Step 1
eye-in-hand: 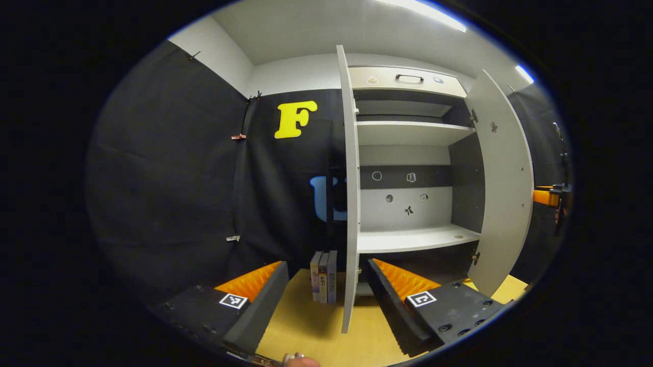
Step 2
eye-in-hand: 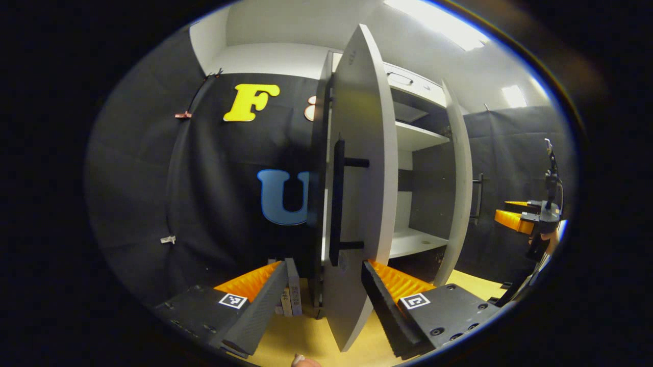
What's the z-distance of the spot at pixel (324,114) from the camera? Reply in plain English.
Roughly 36.9 centimetres from the viewpoint.
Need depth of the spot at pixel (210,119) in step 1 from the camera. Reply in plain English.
The camera is 64.8 centimetres from the spot at pixel (210,119) in step 1.
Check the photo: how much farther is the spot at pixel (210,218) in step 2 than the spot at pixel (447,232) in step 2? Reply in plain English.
The gap is 18.7 centimetres.
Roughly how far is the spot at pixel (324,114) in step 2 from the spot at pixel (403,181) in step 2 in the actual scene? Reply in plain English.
They're about 56.1 centimetres apart.
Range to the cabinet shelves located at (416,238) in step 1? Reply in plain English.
That's 51.7 centimetres.
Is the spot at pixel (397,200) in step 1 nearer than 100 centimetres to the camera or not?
yep
